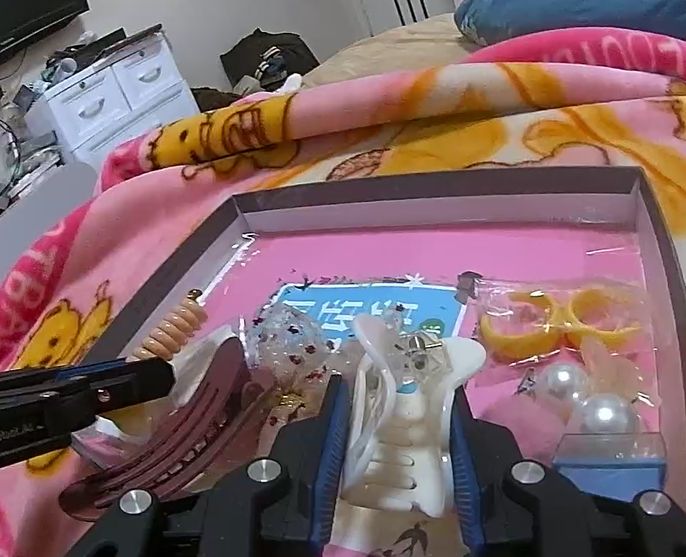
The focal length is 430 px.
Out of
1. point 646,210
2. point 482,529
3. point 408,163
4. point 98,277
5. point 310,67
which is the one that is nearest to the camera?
point 482,529

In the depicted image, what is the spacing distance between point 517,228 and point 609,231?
0.058 m

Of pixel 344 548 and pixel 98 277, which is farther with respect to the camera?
pixel 98 277

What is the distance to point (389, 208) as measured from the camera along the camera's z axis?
11.35 inches

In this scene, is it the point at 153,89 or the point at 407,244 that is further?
the point at 153,89

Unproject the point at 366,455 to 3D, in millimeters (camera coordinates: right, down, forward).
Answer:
(6, 50, 114)

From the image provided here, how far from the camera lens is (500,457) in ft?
0.264

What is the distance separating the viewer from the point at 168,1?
1.661 meters

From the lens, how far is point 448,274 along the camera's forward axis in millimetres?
236

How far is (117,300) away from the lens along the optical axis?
0.367m

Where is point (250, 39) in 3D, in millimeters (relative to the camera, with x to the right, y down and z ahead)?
(-533, -1288, 2030)

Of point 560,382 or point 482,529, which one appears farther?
point 560,382

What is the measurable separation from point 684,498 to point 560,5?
1.903 feet

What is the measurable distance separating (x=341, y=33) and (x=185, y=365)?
131.97 inches

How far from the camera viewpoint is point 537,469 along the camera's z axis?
0.072m

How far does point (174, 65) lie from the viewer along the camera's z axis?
140.7cm

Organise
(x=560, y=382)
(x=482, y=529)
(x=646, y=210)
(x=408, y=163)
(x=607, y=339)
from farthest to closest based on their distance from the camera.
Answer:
(x=408, y=163) → (x=646, y=210) → (x=607, y=339) → (x=560, y=382) → (x=482, y=529)

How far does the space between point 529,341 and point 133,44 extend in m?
1.615

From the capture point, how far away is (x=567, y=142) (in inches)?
12.14

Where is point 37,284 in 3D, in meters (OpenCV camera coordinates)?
(-0.358, 0.005, 0.405)

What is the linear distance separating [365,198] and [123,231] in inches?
12.41

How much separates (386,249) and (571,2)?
0.450 meters

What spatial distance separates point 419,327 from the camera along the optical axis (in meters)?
0.208
